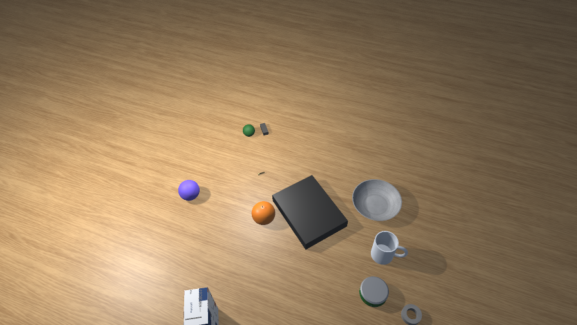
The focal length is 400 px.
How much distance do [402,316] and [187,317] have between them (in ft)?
2.02

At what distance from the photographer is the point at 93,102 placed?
1791 millimetres

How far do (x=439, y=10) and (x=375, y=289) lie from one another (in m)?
1.62

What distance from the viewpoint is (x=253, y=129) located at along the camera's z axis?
161.7 centimetres

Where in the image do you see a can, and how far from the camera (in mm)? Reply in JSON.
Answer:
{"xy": [373, 291], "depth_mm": 1206}

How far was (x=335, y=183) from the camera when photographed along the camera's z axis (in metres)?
1.49

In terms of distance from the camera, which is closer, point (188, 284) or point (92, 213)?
point (188, 284)

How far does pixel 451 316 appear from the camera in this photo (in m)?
1.19

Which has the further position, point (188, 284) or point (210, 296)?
point (188, 284)

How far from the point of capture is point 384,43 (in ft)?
6.56

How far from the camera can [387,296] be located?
47.17 inches

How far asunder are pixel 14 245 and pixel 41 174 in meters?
0.30

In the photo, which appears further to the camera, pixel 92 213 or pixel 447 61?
pixel 447 61

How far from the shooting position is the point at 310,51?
197.5 cm

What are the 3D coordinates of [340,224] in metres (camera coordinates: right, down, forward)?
(0.172, 0.205, 1.342)

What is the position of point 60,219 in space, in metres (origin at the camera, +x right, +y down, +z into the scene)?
(-0.805, 0.202, 1.427)

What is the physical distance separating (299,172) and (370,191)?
0.27m

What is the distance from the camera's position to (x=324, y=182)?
4.912ft

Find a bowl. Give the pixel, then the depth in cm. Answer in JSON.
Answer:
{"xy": [377, 200], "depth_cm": 143.9}

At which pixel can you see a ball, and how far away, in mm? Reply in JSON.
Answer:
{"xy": [189, 190], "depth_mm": 1409}
